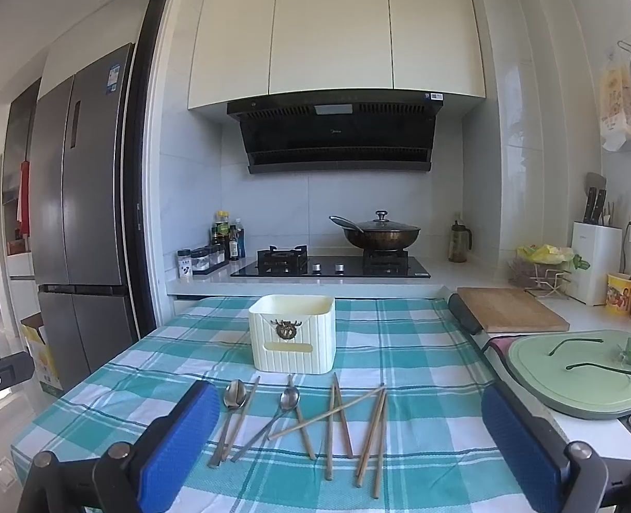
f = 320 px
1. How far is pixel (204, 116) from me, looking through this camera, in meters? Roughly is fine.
1.35 m
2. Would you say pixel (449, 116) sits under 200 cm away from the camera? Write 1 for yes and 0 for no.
1
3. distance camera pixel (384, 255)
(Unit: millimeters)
1238 mm
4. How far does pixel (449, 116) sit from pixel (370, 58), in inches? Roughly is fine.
21 in
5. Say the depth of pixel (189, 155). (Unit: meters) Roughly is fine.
1.29 m
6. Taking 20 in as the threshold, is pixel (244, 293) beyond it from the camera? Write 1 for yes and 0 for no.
1
